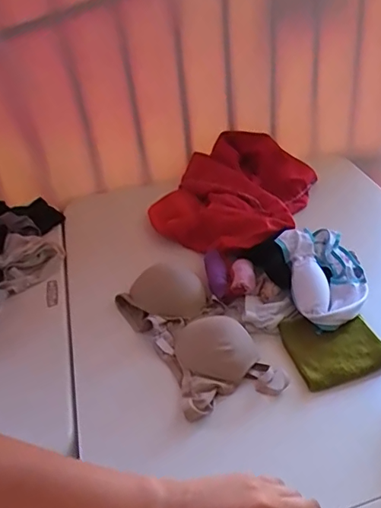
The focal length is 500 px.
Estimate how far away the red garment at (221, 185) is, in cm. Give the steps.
Endpoints: (272, 138), (182, 246)
Actual size ~ 32.1 cm
Apparent size = sqrt((272 - 182)**2 + (246 - 138)**2) = 141 px
Distance = focal length * actual size / apparent size = 500 * 32.1 / 141 = 113.8 cm
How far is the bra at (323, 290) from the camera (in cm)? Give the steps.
Endpoints: (306, 228), (336, 329)
Actual size ~ 18.7 cm
Apparent size = sqrt((336 - 306)**2 + (329 - 228)**2) = 105 px
Distance = focal length * actual size / apparent size = 500 * 18.7 / 105 = 89.0 cm
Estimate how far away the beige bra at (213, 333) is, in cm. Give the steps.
Endpoints: (116, 296), (288, 383)
Actual size ~ 31.5 cm
Apparent size = sqrt((288 - 116)**2 + (383 - 296)**2) = 193 px
Distance = focal length * actual size / apparent size = 500 * 31.5 / 193 = 81.6 cm
